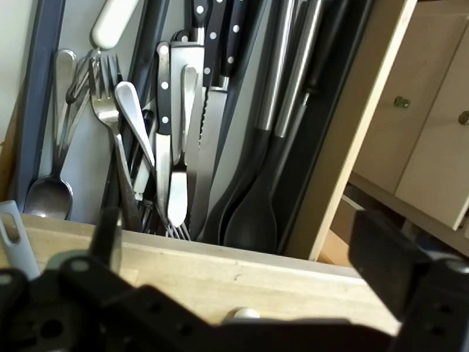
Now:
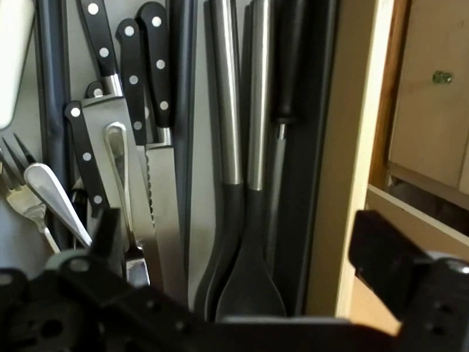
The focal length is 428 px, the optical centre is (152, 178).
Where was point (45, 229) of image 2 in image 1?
[118, 135]
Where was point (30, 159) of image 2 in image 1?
[120, 78]
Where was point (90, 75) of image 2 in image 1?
[180, 24]
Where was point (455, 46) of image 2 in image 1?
[417, 79]
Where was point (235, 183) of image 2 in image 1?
[266, 129]
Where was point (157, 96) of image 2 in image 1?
[227, 51]
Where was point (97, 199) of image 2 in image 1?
[164, 119]
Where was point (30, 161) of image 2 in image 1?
[120, 79]
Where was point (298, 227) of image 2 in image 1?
[301, 171]
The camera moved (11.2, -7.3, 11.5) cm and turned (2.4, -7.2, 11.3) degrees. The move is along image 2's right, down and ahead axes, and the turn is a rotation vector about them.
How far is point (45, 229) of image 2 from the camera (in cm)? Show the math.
In image 1: (118, 135)
Lens distortion: small
With the camera's turn undone = (118, 135) rotated by (-2.4, 7.2, -11.3) degrees = (166, 155)
Disparity in x = 166 - 45 = 121 px
Pixels from centre = 166 - 152 = 14 px
Depth = (focal length * move right - pixels from centre * move ahead) / disparity = (428 * 11.2 - 14 * 11.5) / 121 = (4793.6 - 161) / 121 = 4632.6 / 121 = 38.3 cm
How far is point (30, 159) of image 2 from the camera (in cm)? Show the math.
In image 1: (120, 78)
Lens distortion: small
With the camera's turn undone = (120, 78) rotated by (-2.4, 7.2, -11.3) degrees = (157, 100)
Disparity in x = 157 - 30 = 127 px
Pixels from centre = 157 - 152 = 5 px
Depth = (focal length * move right - pixels from centre * move ahead) / disparity = (428 * 11.2 - 5 * 11.5) / 127 = (4793.6 - 57.5) / 127 = 4736.1 / 127 = 37.3 cm
